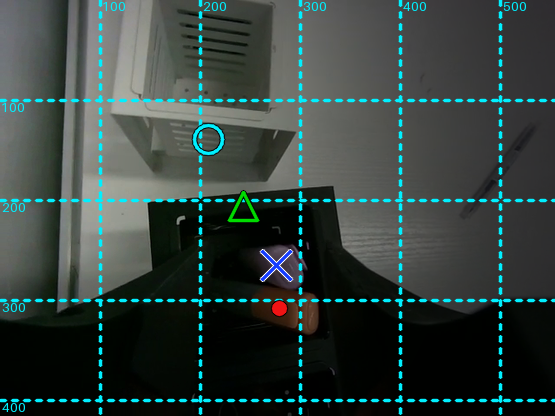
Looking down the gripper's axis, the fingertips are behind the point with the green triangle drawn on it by 0.04 meters.
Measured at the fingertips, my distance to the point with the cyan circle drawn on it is 0.13 meters.
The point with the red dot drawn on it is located 0.06 meters from the end effector's fingertips.
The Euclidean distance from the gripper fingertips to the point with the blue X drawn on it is 0.05 meters.
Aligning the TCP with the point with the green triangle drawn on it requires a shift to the left.
